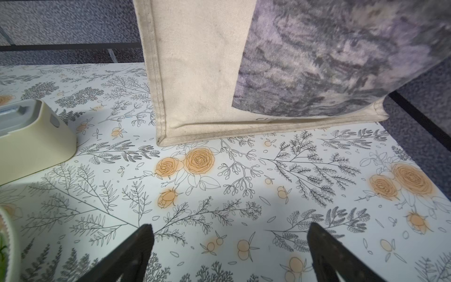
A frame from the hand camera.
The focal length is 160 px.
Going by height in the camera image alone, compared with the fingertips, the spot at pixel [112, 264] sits lower.
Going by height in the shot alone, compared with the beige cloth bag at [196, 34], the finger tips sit lower.
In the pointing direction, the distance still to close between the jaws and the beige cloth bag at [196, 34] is 10.1 centimetres.
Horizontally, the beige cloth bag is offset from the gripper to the left.
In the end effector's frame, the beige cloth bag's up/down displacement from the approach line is 10.5 centimetres up.
